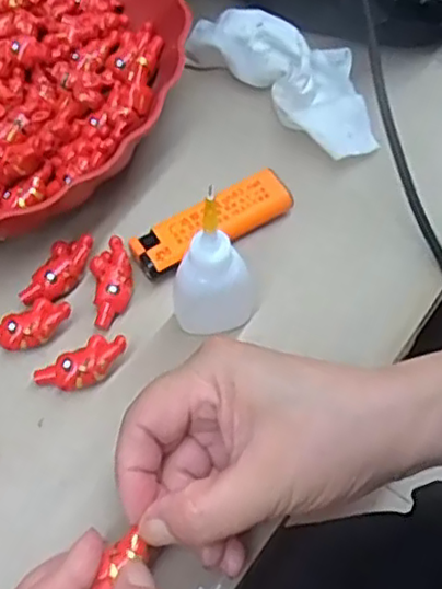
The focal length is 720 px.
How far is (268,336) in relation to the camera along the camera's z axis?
33.3 cm

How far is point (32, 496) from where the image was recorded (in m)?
0.290

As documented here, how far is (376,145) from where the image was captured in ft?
1.242

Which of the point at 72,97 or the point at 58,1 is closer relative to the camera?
the point at 72,97

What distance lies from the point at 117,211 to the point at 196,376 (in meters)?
0.127

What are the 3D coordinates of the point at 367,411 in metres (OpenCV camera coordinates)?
(0.051, 0.041, 0.258)

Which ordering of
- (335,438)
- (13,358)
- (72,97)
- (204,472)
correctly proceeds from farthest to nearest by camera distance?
(72,97), (13,358), (204,472), (335,438)

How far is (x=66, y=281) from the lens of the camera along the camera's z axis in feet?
1.086

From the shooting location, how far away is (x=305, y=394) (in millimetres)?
257

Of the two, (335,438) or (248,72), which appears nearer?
(335,438)

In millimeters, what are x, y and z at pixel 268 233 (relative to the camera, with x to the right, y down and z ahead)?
(23, -30, 356)

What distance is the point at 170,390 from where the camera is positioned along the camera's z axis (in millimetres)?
262

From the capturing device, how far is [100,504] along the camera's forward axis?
28.8 centimetres

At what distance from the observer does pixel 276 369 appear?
0.261 metres

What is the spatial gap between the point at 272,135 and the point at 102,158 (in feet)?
0.321

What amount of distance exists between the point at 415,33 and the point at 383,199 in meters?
0.109

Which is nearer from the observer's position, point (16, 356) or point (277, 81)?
point (16, 356)

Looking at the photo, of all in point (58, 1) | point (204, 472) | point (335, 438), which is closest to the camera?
point (335, 438)

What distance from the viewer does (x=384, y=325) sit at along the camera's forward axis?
0.343 meters

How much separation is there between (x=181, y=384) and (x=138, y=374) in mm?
59

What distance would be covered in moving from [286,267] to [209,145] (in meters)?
0.083

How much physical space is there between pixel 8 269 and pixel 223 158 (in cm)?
12.6

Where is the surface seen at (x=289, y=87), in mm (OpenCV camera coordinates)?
(35, -109, 381)
